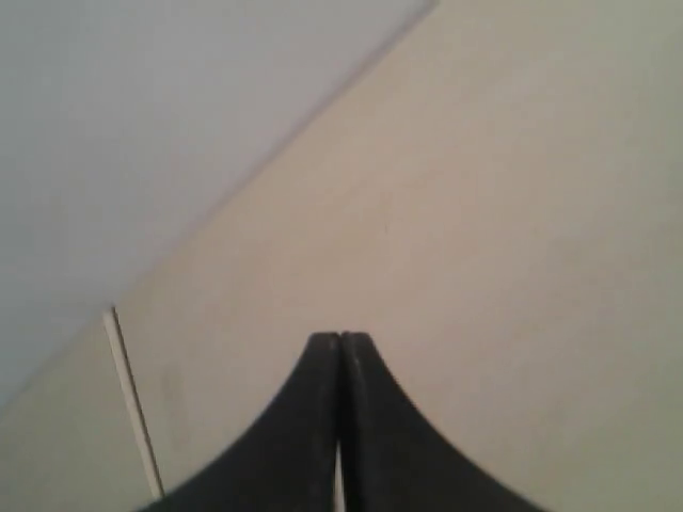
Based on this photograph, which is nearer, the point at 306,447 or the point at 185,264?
the point at 306,447

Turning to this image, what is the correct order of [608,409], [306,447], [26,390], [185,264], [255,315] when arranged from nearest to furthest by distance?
[306,447]
[608,409]
[255,315]
[185,264]
[26,390]

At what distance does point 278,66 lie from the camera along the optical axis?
18.31 inches

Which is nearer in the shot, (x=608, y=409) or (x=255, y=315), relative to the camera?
(x=608, y=409)

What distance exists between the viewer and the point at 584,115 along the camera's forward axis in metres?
0.376

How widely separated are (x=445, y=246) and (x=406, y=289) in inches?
1.85

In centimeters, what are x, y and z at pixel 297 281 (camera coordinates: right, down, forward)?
(-4.0, 4.6, 49.0)

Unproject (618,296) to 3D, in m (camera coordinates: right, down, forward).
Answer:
(0.177, 0.040, 0.337)

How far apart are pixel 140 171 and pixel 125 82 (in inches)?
4.07

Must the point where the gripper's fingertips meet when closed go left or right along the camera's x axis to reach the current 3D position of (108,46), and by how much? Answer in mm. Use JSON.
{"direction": "left", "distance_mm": 170}

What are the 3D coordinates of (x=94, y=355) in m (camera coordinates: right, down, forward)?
(-0.299, 0.151, 0.647)

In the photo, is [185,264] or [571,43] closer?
[571,43]

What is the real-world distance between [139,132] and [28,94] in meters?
0.090

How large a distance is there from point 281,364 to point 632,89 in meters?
0.355

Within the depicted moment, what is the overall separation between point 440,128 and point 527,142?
7.5cm

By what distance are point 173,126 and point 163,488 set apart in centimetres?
35.8

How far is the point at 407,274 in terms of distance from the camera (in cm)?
42.7

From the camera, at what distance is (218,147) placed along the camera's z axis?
51.5cm

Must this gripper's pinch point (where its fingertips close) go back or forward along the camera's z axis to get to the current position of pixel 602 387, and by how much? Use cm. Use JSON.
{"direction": "forward", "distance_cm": 21.2}

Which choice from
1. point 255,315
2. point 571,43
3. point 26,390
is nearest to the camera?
point 571,43

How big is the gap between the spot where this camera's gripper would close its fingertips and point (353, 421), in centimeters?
3.3

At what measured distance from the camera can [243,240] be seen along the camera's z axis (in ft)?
1.782

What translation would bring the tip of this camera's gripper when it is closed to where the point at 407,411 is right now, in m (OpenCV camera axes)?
(0.009, -0.004, -0.036)

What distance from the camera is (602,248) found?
0.349 m

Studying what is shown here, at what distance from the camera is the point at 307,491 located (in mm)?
61

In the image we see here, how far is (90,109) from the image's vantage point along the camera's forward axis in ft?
1.384

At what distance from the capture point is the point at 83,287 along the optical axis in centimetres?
60.4
